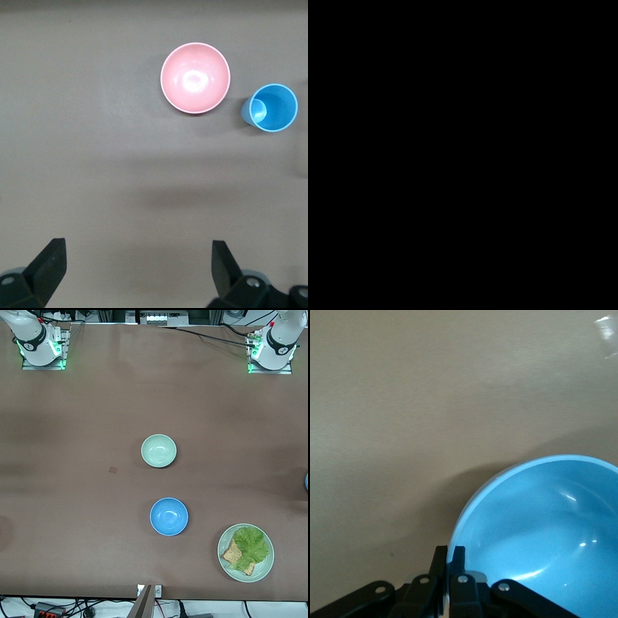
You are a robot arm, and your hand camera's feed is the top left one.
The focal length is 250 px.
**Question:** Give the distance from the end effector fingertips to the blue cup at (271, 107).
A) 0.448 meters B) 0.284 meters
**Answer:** A) 0.448 meters

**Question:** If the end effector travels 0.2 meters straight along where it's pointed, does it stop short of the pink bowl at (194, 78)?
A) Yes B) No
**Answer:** A) Yes

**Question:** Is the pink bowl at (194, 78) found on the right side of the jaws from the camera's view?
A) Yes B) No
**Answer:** A) Yes

